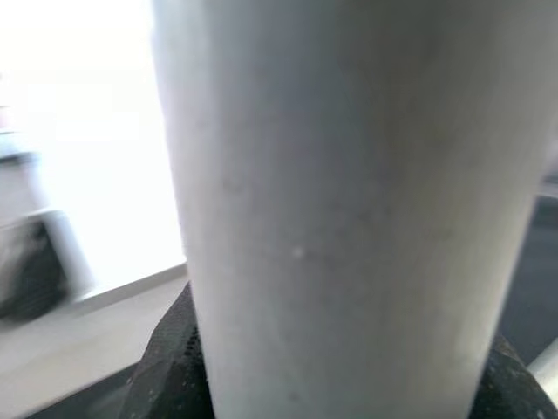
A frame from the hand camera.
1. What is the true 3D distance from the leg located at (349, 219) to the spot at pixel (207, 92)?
2.6 centimetres
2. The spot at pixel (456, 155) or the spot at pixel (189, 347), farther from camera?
the spot at pixel (189, 347)
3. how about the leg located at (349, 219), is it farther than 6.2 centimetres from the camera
no
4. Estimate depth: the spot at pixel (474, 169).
4.7 centimetres
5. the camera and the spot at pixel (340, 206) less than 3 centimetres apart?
no
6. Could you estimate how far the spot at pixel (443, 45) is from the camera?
4.1 centimetres
